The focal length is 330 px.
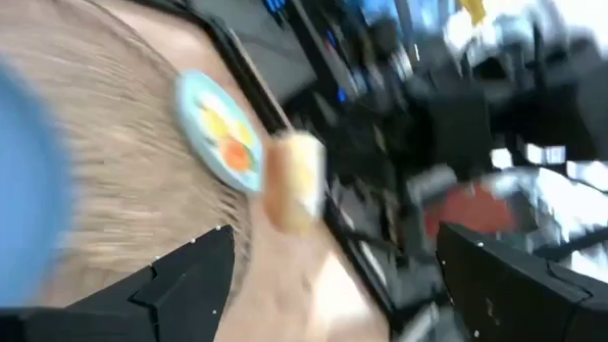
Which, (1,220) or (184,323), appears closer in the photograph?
(184,323)

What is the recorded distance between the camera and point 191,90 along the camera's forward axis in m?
0.42

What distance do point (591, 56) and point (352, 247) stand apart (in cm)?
55.2

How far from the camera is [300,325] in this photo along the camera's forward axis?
41.3 centimetres

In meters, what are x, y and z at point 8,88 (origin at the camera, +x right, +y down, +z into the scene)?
(-0.178, -0.050, 0.196)

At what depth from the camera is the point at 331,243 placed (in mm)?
651

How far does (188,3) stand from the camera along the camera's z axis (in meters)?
0.56

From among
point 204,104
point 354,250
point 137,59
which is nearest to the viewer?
point 137,59

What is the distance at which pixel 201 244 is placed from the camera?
87 mm

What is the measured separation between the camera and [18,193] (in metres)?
0.18

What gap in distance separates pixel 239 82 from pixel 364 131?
45.6 centimetres

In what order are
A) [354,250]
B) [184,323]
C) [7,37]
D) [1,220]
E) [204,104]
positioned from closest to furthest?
[184,323] → [1,220] → [7,37] → [204,104] → [354,250]

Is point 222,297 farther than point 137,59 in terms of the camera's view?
No

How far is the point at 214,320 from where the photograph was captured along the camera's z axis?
88 mm

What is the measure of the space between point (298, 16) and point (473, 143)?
980 mm

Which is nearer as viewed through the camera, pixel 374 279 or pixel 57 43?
pixel 57 43

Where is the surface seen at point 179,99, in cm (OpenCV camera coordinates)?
(-14.9, -8.5, 39.4)

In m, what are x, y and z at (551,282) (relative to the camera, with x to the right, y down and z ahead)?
(0.049, 0.022, 0.065)

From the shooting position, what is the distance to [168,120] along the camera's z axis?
0.38m

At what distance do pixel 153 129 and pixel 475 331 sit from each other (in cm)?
34.2

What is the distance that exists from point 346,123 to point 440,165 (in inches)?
2.96

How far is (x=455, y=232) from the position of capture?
0.10 metres

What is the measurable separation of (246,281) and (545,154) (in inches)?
11.78
